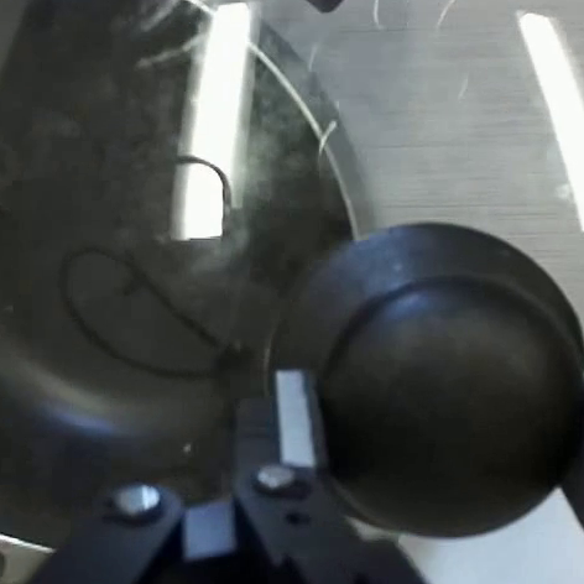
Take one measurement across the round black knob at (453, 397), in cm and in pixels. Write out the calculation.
Real span ≈ 5.8 cm
Opposite edges: (372, 237), (514, 518)
Span in the image = √((514 − 372)² + (518 − 237)²) = 315 px
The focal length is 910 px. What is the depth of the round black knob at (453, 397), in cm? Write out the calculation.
Distance = focal length × real span / span in the image = 910 × 5.8 / 315 = 16.8 cm
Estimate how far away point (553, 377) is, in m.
0.157
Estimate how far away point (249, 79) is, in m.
0.206
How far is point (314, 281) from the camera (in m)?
0.175
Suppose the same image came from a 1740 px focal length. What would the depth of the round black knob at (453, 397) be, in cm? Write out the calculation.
Distance = focal length × real span / span in the image = 1740 × 5.8 / 315 = 32.0 cm
